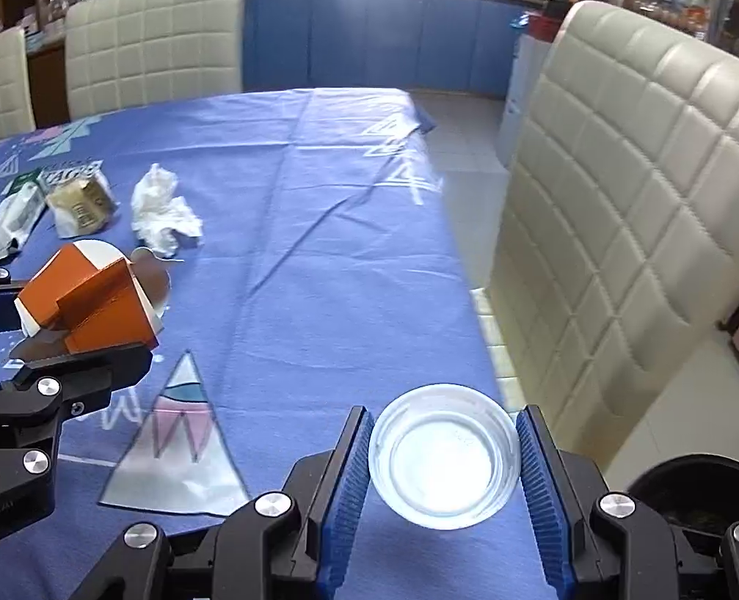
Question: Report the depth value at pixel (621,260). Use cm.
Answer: 36.6 centimetres

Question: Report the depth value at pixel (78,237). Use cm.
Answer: 36.1 centimetres

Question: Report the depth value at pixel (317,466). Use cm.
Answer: 9.6 centimetres

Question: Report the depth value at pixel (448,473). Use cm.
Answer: 11.8 centimetres

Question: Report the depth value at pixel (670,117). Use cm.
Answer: 30.0 centimetres

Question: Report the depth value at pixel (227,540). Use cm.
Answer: 6.9 centimetres

